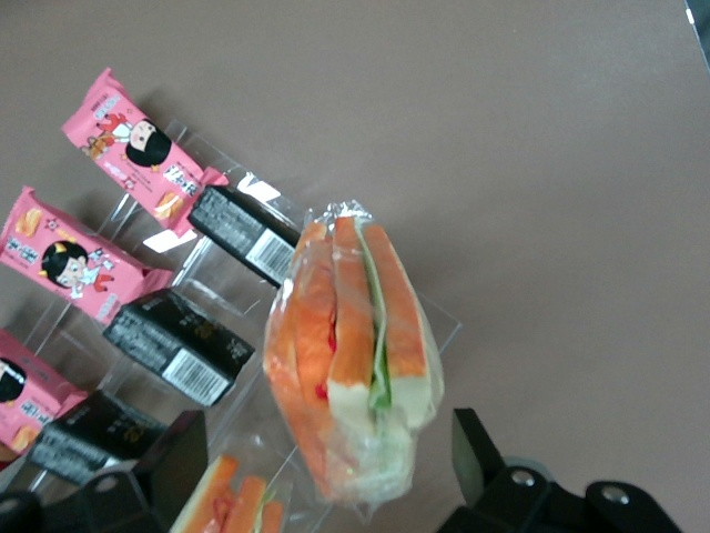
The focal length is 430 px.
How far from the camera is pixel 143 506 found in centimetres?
8.8

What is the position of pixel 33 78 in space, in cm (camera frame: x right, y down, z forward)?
(-27.1, -15.7, 35.2)

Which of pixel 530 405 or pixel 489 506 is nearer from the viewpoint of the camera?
pixel 489 506

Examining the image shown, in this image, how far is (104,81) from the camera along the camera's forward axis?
11.76 inches

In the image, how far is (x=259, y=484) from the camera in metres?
0.229

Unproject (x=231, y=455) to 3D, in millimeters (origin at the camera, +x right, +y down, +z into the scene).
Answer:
(-114, 168, 378)

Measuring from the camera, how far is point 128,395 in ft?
1.212

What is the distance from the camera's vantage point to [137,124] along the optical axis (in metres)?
0.299

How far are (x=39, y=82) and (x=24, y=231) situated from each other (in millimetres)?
141

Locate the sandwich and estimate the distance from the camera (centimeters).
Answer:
[353,360], 13.6 centimeters

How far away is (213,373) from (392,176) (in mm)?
221

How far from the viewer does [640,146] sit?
0.377 metres

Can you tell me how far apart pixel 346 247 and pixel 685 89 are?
0.383 m

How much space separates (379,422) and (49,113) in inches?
15.13

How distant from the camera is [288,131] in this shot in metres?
0.364

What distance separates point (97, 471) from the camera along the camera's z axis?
0.780 ft

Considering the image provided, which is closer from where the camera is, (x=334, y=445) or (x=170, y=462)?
(x=170, y=462)

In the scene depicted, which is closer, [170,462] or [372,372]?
[170,462]
